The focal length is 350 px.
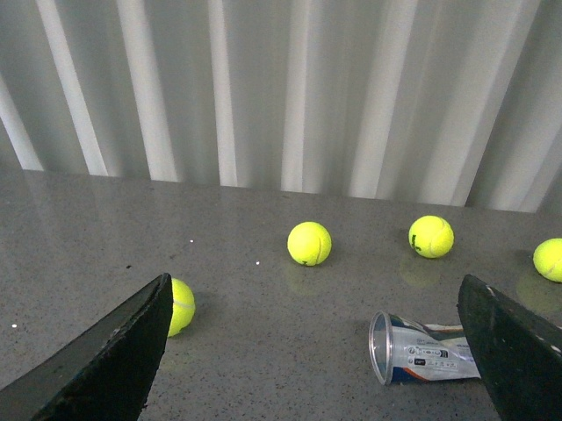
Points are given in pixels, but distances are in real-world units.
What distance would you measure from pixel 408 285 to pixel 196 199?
0.43 metres

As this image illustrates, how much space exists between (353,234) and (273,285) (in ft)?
0.66

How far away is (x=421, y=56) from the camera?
602 millimetres

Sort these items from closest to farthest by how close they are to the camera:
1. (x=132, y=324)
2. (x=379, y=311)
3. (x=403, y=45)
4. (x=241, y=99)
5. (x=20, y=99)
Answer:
(x=132, y=324) → (x=379, y=311) → (x=403, y=45) → (x=241, y=99) → (x=20, y=99)

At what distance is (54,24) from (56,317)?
506 millimetres

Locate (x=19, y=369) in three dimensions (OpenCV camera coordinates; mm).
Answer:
(-278, 164, 370)

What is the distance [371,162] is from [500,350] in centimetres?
64.5

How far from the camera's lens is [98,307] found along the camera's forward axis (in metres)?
0.45

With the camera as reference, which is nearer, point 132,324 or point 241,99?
point 132,324

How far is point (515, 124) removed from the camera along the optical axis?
2.160 feet

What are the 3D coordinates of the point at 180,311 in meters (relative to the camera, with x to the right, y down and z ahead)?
(-0.115, 0.111, 0.403)

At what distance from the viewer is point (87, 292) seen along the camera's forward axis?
1.549 ft

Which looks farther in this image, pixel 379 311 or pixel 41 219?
pixel 41 219

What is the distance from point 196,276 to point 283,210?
241 mm

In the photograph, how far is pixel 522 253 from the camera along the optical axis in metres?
0.60

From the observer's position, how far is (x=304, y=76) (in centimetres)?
62.5

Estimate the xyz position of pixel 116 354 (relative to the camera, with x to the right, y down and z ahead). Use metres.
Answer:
(-0.034, 0.029, 0.071)

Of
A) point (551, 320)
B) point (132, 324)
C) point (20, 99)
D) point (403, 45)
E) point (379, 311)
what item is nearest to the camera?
point (132, 324)

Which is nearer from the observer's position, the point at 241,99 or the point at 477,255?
the point at 477,255

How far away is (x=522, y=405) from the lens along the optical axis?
7.7 centimetres

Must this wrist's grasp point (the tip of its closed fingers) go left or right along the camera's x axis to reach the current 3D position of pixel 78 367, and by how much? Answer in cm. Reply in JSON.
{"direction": "left", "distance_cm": 4.6}

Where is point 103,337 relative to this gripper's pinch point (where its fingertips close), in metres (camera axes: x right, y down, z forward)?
(-0.046, 0.004, -0.030)

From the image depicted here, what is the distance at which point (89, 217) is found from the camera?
2.084 feet

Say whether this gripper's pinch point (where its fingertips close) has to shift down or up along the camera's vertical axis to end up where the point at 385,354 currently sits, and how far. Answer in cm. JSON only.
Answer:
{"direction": "down", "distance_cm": 13.8}

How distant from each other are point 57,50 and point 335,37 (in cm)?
50.2

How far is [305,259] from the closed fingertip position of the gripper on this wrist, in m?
0.42

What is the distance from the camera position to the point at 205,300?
473 millimetres
